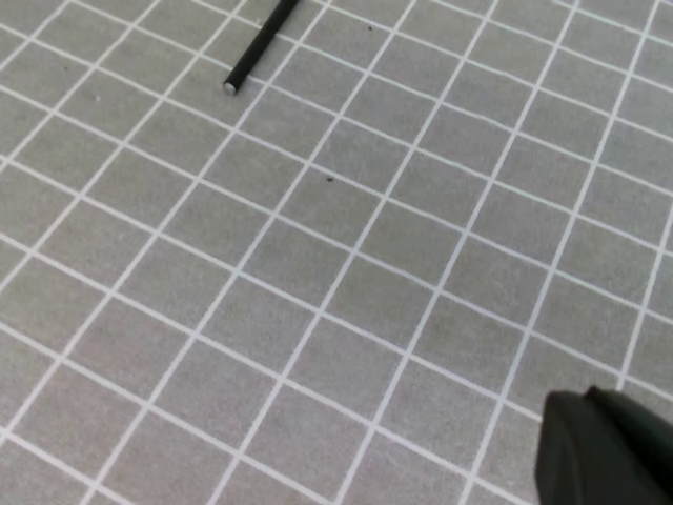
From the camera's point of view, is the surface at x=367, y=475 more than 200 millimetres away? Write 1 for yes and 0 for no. 1
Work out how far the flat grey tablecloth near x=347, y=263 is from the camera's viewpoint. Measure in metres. Roughly 0.36 metres from the viewpoint.
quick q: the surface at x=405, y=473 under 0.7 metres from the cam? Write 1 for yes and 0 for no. 1
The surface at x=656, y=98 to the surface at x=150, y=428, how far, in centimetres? Somewhere around 38 centimetres.
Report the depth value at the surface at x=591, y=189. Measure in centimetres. It's 39 centimetres away.
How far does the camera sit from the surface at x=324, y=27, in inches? The depth is 17 inches.
